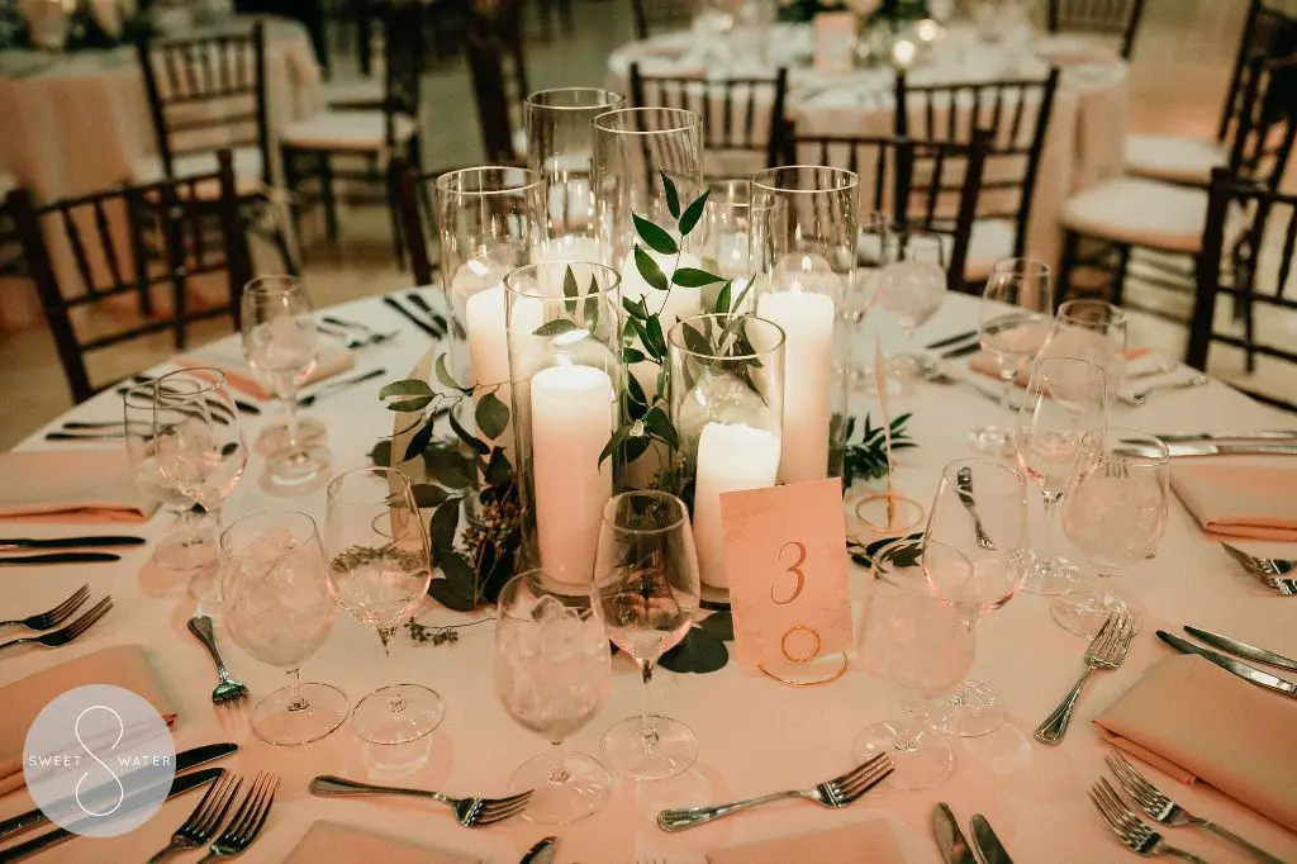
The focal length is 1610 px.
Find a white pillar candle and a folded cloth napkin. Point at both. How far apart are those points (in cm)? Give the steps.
White pillar candle: pixel (570, 465), depth: about 133.4 cm
Folded cloth napkin: pixel (818, 848), depth: about 114.0 cm
Offset across the image: about 32.4 cm
Depth offset = 133.4 - 114.0 = 19.4 cm
Total distance = sqrt(offset across the image^2 + depth offset^2) = sqrt(32.4^2 + 19.4^2) = 37.8 cm
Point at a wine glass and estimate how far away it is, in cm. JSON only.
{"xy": [646, 618], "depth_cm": 118.2}
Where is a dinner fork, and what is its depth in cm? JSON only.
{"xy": [816, 794], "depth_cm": 118.6}
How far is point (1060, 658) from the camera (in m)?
1.327
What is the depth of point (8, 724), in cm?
125.3
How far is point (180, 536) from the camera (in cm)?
151.6
